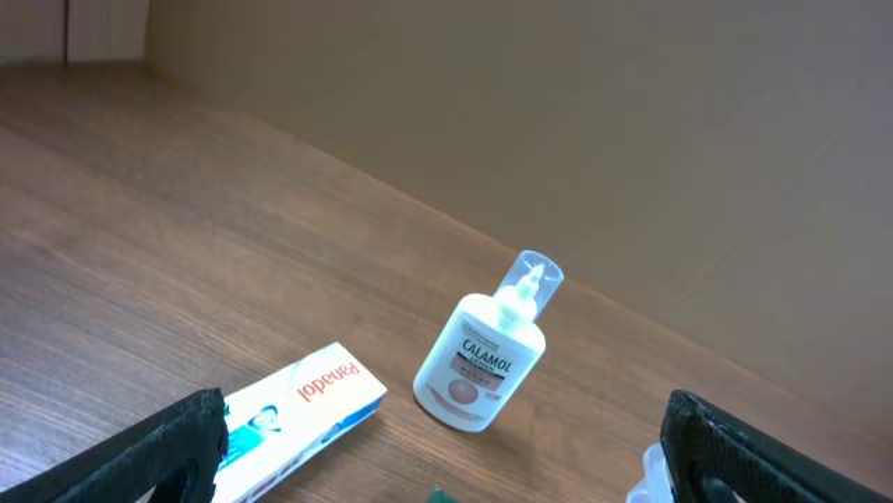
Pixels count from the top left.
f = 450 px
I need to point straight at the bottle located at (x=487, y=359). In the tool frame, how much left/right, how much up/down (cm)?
2.6 to the right; 11.6 down

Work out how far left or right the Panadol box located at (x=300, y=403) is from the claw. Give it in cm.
8.2 to the left

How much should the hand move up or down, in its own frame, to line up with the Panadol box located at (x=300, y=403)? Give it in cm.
11.4 down

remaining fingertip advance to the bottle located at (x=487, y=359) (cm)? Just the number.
15.9

